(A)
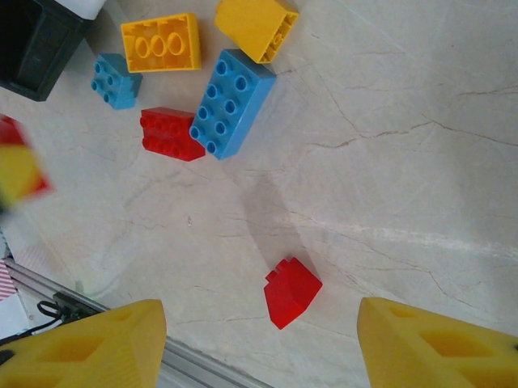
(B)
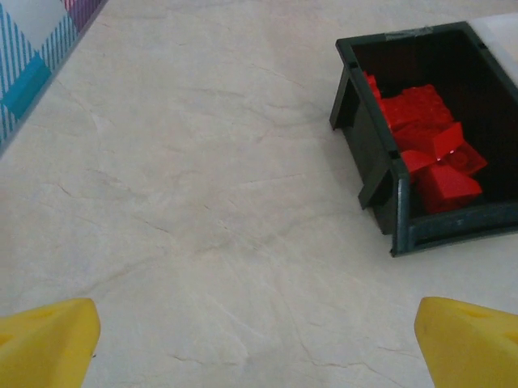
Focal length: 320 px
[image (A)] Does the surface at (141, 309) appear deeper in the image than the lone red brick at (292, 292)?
no
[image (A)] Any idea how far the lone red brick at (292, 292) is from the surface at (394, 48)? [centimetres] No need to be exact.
15 centimetres
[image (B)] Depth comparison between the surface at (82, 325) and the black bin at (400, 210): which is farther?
the black bin at (400, 210)
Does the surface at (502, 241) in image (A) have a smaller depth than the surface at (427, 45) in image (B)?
yes
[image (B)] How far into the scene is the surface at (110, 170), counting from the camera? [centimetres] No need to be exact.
31 centimetres
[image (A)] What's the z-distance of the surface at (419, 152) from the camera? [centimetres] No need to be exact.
16 centimetres
